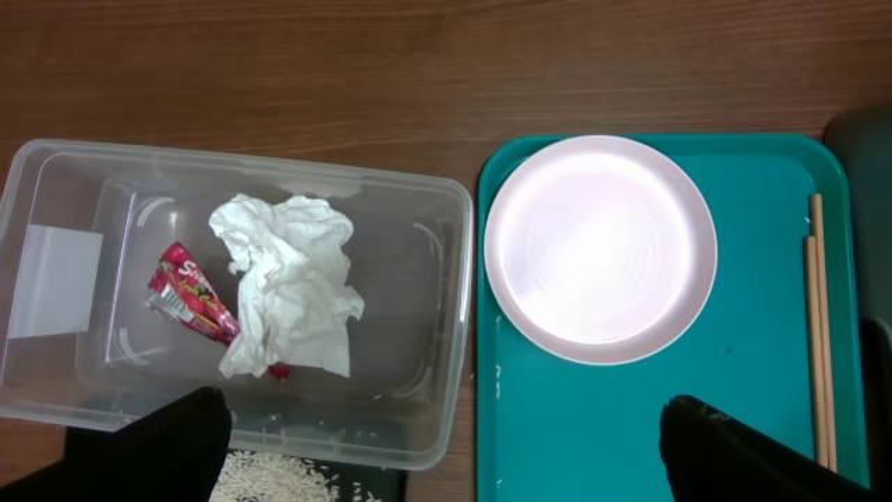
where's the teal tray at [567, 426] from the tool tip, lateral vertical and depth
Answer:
The move is 3.9 inches right, 8.7 inches down and 7.9 inches forward.
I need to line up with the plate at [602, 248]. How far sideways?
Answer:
It's 5.2 inches right.
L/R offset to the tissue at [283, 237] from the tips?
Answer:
I'd say 5.0 inches left.
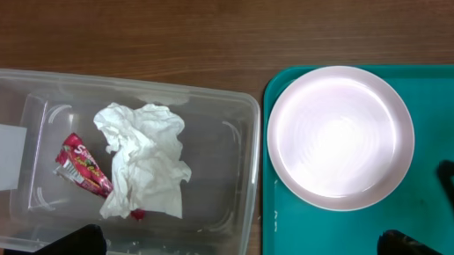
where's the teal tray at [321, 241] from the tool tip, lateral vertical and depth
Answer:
The move is 4.1 inches right, 8.3 inches down and 8.1 inches forward.
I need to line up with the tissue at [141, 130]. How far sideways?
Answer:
It's 4.9 inches left.
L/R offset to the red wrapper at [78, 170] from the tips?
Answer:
I'd say 8.0 inches left.
